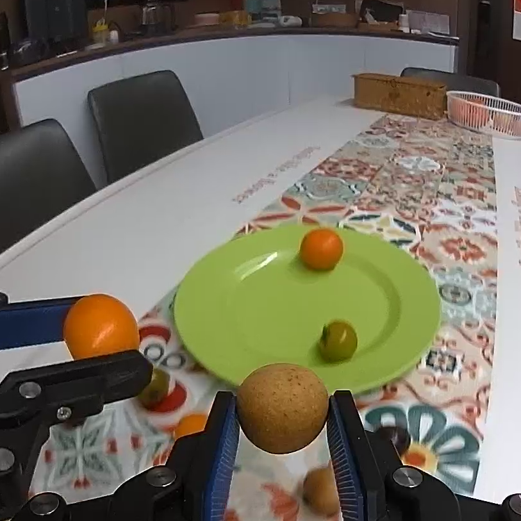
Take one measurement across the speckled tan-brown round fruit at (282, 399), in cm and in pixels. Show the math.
Actual span ~ 2.8 cm
Opposite edges: (280, 363), (285, 452)
Apparent span = sqrt((285 - 280)**2 + (452 - 363)**2) = 89 px
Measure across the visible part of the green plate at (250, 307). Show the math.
Actual span ~ 21.9 cm
Opposite edges: (176, 297), (439, 317)
Apparent span = sqrt((439 - 176)**2 + (317 - 297)**2) = 264 px
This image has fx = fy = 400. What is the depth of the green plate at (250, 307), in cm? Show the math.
Distance = focal length * actual span / apparent span = 400 * 21.9 / 264 = 33.2 cm
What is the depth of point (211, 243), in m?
0.44
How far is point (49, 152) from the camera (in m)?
0.81
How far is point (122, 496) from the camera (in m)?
0.07
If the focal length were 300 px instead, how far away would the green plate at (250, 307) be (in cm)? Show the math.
Distance = focal length * actual span / apparent span = 300 * 21.9 / 264 = 24.9 cm
